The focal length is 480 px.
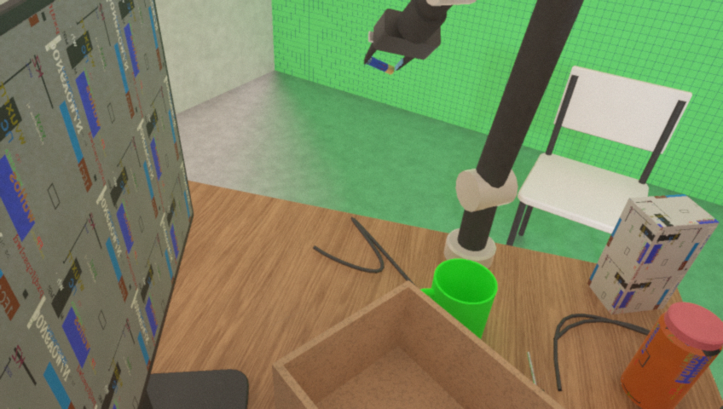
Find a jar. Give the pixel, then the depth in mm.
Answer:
(673,356), 549 mm

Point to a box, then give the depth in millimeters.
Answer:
[650,252], 663 millimeters

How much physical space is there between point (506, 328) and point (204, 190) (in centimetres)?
60.6

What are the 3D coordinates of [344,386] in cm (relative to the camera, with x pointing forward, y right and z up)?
(60.7, -2.2, -23.2)

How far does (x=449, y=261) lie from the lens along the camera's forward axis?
26.34 inches

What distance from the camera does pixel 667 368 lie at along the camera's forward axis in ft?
1.839

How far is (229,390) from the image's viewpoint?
585mm

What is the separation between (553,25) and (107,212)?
49.3 centimetres

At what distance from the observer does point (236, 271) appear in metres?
0.762

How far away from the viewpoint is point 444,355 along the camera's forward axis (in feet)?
1.921

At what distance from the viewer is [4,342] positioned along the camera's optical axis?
0.238 meters

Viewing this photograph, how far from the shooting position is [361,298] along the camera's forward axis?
2.404ft

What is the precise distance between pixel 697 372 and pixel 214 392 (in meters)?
0.569

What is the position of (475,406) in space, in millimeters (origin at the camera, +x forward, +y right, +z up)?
(573, 137, -242)

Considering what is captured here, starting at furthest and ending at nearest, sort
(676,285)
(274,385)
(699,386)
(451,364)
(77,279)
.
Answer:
(676,285), (699,386), (451,364), (274,385), (77,279)

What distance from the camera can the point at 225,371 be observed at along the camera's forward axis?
0.606 m

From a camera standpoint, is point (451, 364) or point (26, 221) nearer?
point (26, 221)

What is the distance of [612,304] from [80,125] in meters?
0.737

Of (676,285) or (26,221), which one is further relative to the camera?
(676,285)
